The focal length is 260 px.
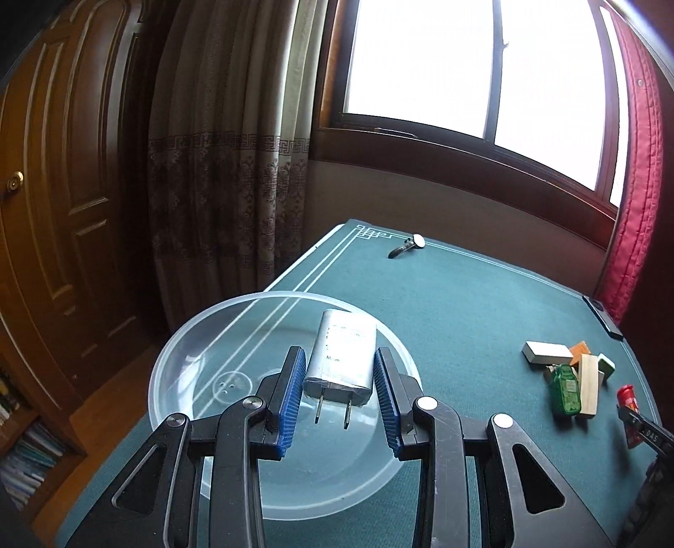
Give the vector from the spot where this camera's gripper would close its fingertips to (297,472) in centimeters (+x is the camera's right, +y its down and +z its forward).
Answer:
(-2.9, 10.3, 2.3)

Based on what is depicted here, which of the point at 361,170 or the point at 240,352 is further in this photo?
the point at 361,170

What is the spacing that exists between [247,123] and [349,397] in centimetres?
80.4

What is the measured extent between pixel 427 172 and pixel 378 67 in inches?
17.17

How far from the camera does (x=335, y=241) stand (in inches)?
20.37

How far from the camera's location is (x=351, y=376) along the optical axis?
0.100 m

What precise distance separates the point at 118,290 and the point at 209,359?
992 mm

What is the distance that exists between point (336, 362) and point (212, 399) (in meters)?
0.159

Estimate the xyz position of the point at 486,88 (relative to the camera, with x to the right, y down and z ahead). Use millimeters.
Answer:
(485, -640, 551)

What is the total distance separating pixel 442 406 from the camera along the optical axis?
0.242ft

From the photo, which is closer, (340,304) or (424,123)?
(340,304)

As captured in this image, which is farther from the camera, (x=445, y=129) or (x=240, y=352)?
(x=445, y=129)

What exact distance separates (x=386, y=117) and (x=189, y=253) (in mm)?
838

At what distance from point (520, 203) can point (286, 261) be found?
809 millimetres

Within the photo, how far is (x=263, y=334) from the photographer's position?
275 millimetres

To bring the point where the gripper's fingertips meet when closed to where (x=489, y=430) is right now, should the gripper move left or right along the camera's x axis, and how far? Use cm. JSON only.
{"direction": "right", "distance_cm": 4.8}

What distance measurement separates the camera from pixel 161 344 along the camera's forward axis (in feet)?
3.579

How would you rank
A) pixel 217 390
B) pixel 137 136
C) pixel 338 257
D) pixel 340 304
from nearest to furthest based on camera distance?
pixel 217 390 < pixel 340 304 < pixel 338 257 < pixel 137 136

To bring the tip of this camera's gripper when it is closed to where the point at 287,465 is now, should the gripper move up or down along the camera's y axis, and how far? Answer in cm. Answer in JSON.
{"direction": "down", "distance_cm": 10.0}

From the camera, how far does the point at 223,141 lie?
0.681 m

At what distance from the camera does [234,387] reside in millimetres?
209

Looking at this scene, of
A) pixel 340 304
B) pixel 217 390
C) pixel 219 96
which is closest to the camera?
pixel 217 390

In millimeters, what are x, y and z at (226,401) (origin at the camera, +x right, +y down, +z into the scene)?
(-96, 101, 196)

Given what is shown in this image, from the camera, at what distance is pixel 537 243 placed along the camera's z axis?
0.618 metres

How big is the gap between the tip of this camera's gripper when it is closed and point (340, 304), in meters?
0.153

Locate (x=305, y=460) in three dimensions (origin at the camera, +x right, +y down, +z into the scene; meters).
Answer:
(-0.024, 0.133, 0.163)

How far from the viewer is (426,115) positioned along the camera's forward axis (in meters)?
0.681
